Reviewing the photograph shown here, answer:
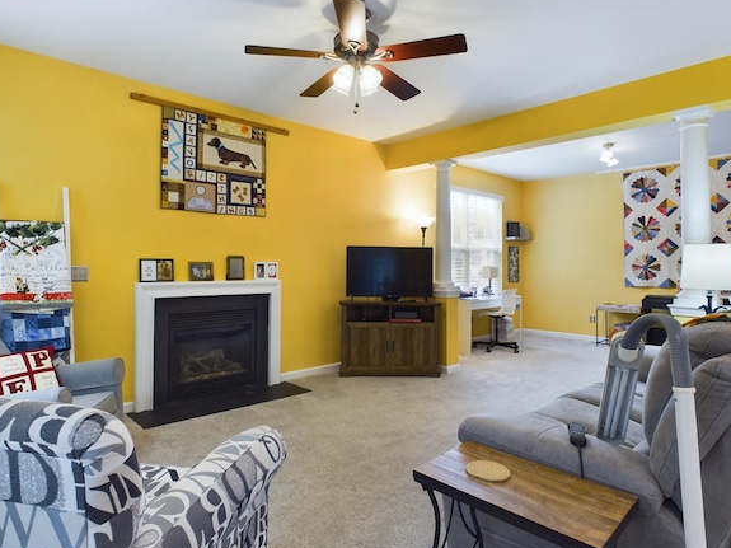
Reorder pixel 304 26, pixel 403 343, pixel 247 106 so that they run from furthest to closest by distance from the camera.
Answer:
1. pixel 403 343
2. pixel 247 106
3. pixel 304 26

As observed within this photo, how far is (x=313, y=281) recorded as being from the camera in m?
4.66

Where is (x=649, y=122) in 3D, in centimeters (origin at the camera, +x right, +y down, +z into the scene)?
(231, -123, 349)

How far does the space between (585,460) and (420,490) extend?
1.16 meters

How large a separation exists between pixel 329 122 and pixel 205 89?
1.33m

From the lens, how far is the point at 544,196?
7650mm

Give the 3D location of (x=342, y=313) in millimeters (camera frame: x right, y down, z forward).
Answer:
(-263, 447, 4696)

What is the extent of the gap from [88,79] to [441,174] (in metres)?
3.58

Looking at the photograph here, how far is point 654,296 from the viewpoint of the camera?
591 cm

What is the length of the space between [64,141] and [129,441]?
3260 mm

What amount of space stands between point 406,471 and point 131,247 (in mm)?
2767

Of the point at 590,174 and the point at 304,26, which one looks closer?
the point at 304,26

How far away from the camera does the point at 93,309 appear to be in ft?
10.6

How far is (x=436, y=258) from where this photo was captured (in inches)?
203

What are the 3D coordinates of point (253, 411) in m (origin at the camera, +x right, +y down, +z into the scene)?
(-0.94, 1.15, 3.47)

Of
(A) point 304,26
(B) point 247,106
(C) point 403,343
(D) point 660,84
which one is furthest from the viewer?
(C) point 403,343

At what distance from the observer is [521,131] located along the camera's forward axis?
401 cm

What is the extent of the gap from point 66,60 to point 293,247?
240cm

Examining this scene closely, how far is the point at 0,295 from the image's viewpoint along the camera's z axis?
273 centimetres

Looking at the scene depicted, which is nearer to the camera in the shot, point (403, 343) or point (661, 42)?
point (661, 42)

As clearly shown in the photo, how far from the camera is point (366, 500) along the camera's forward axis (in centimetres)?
218

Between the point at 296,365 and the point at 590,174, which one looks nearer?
the point at 296,365

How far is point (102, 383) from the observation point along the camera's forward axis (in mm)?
2510
